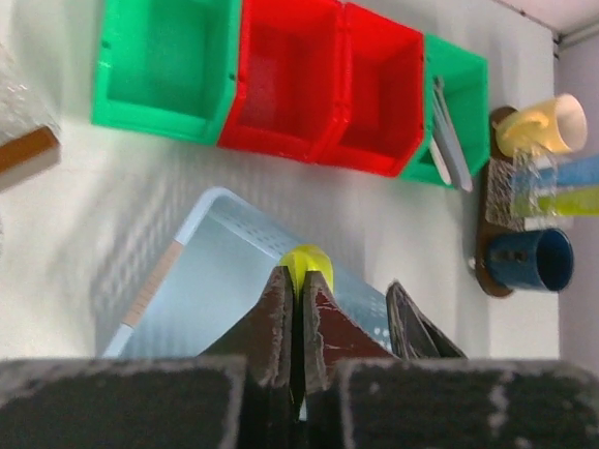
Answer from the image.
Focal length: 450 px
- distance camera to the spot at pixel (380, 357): 3.0 inches
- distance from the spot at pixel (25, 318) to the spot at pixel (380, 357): 16.5 inches
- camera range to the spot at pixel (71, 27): 17.2 inches
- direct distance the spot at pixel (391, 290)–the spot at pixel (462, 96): 18.3 inches
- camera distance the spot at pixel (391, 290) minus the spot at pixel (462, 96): -14.4 inches
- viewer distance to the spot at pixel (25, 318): 15.8 inches
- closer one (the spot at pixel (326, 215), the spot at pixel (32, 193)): the spot at pixel (32, 193)
